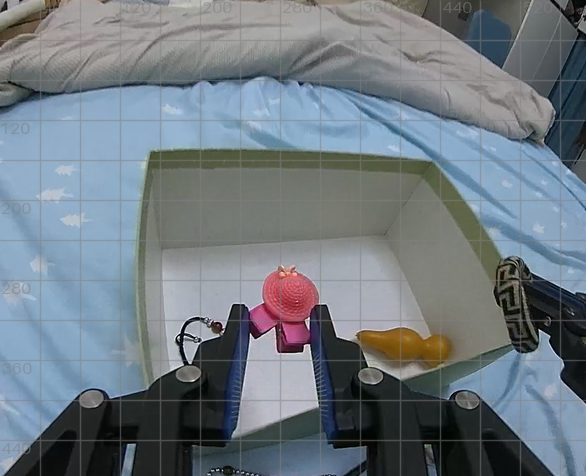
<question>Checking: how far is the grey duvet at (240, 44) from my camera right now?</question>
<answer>~48.7 cm</answer>
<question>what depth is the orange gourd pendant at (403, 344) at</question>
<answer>~24.3 cm</answer>
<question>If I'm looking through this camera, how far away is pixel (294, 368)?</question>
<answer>~23.2 cm</answer>
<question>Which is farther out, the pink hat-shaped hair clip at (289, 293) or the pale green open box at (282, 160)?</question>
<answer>the pale green open box</answer>
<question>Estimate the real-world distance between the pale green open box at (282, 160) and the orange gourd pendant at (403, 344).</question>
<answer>~17.3 cm</answer>
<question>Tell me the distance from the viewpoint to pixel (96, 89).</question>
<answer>~42.1 cm</answer>
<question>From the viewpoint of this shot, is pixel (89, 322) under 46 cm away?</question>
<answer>yes</answer>
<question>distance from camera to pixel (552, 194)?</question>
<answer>~58.6 cm</answer>
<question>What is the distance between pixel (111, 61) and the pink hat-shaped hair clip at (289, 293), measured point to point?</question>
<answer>~51.0 cm</answer>
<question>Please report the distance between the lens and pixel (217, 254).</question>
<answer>~27.7 cm</answer>
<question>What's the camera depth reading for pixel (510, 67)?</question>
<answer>~138.5 cm</answer>
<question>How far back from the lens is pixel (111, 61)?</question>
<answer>~40.7 cm</answer>
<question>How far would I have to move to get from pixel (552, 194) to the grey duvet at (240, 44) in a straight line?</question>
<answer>~76.2 cm</answer>
